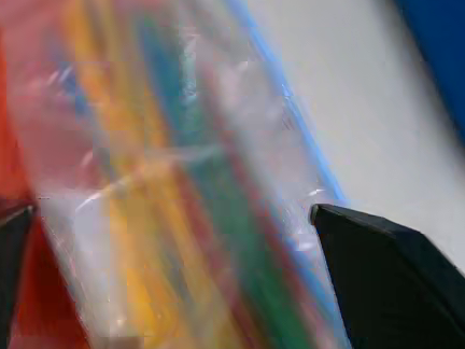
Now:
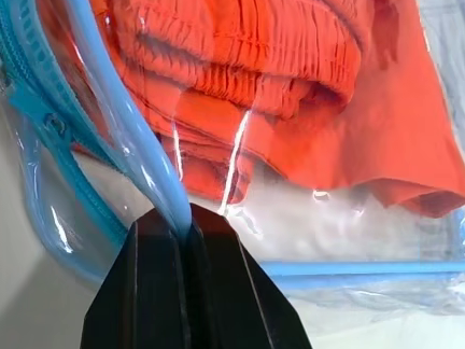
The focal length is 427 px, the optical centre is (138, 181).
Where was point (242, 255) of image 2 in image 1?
on the gripper
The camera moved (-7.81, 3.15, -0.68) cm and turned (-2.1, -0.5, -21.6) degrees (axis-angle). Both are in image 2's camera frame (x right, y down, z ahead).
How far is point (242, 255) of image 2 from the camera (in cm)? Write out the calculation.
Same point in image 1: it moves with the camera, so can't triangulate
Depth: about 7.1 cm
